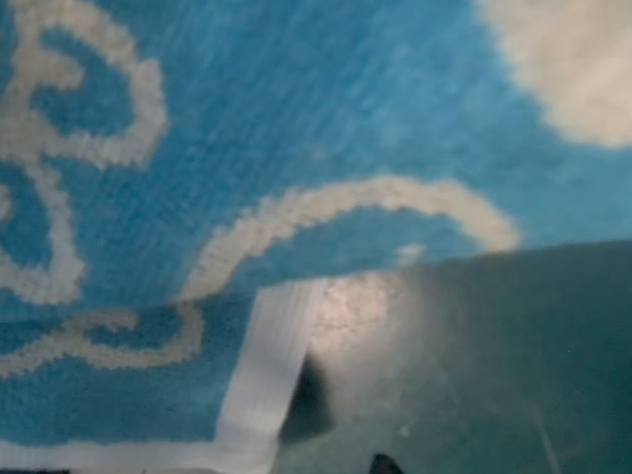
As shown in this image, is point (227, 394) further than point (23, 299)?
Yes

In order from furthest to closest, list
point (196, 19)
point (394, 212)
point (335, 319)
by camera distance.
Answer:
point (335, 319) > point (394, 212) > point (196, 19)

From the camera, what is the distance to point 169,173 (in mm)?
69

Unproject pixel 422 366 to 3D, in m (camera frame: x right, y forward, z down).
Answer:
(0.023, 0.118, 0.028)

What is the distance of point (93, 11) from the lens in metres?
0.06

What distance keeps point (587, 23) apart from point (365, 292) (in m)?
0.06

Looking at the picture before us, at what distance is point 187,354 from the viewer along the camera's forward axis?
0.09 m

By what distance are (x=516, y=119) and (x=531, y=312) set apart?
0.210 feet

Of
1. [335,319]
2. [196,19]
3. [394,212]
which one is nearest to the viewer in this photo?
[196,19]

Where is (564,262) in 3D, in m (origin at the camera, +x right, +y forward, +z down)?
(0.056, 0.122, 0.005)

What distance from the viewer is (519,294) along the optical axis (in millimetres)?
120

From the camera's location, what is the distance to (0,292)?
0.227 feet

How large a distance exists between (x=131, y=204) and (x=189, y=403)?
45mm

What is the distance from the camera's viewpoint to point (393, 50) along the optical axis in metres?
0.07

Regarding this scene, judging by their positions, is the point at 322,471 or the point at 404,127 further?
the point at 322,471

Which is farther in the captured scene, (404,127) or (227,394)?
(227,394)

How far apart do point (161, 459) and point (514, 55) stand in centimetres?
9.5

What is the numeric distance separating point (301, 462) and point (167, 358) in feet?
0.15

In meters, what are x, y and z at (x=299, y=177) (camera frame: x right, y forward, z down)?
(-0.003, 0.073, -0.009)

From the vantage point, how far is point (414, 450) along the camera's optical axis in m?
0.13

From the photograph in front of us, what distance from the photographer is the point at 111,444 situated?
0.09 metres

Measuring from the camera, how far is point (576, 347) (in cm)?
13.3

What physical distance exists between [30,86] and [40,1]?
0.039ft
